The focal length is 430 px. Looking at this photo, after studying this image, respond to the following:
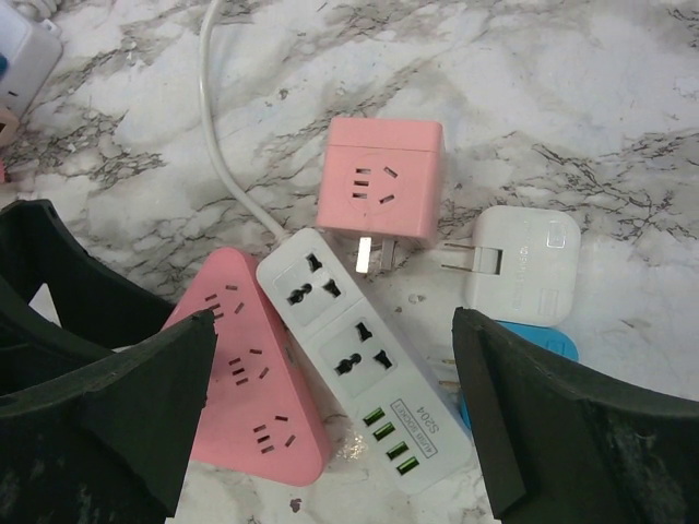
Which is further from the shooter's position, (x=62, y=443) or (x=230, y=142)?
(x=230, y=142)

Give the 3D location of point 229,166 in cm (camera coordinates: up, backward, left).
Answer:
(7.0, -30.4, 8.8)

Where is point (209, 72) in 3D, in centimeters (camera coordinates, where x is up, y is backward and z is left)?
(14.2, -31.3, 10.6)

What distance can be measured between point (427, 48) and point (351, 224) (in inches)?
5.54

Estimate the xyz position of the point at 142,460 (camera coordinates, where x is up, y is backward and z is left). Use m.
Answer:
(-0.045, -0.097, 0.048)

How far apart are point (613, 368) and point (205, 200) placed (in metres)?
0.281

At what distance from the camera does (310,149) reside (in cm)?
29.0

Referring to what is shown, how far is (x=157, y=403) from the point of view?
0.343ft

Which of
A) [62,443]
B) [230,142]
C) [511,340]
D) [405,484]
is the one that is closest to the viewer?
[62,443]

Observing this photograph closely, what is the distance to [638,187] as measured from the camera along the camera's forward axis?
9.41 inches

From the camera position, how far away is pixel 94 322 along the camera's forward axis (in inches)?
10.75

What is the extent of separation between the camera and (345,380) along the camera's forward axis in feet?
0.796

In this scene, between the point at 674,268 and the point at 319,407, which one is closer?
the point at 674,268

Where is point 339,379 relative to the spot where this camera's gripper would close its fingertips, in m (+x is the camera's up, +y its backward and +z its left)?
(-0.046, -0.095, 0.002)

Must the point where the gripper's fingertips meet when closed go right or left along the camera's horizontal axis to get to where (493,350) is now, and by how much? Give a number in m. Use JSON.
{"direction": "right", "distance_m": 0.042}

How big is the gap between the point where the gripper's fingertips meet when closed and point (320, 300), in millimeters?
101

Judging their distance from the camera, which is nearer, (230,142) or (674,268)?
(674,268)

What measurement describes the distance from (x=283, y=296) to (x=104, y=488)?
175mm

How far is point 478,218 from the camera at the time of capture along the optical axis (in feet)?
0.816

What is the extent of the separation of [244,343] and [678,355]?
24.4cm

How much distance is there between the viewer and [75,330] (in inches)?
10.65

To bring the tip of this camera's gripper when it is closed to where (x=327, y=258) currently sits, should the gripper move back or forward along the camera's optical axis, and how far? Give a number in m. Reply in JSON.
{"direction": "forward", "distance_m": 0.101}

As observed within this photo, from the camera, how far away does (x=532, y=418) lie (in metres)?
0.087

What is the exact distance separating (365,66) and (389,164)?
0.108 metres

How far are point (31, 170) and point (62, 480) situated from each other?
37.4 centimetres

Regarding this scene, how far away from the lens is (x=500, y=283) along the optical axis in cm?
23.9

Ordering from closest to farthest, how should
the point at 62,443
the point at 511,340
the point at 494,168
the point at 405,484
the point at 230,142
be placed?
the point at 62,443 → the point at 511,340 → the point at 405,484 → the point at 494,168 → the point at 230,142
